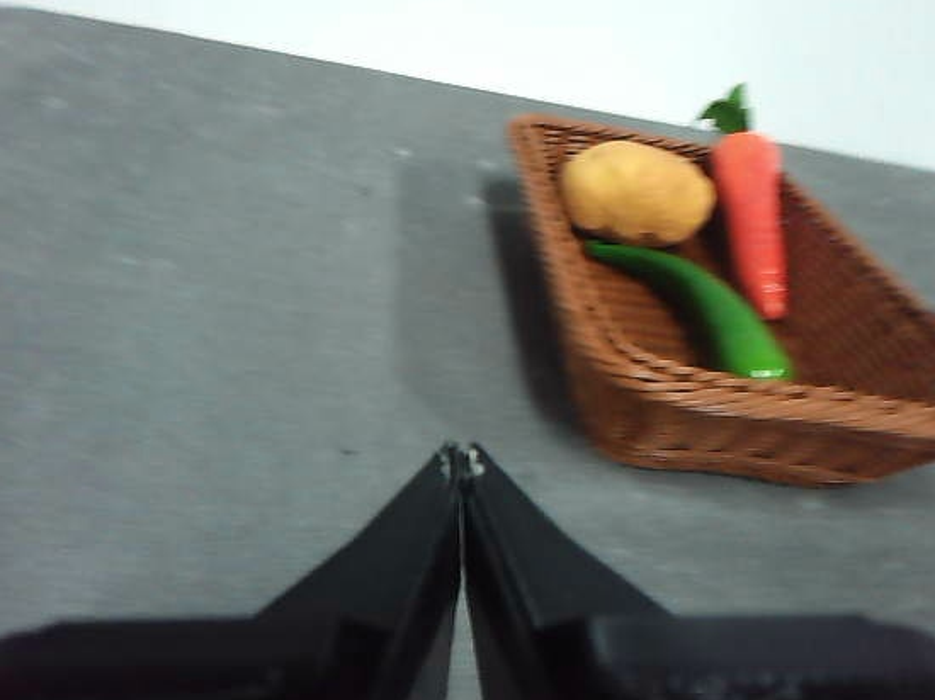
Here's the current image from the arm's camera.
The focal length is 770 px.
The yellowish fruit, relative to the gripper: left side or right side? Right.
Of the long glossy green pepper and the carrot, which is nearer to your fingertips? The long glossy green pepper.
Left or right of the gripper: the basket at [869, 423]? Right.
In the direction the fingers point, how far is the basket ahead of the jaws? Answer in inches. 5.5 in.
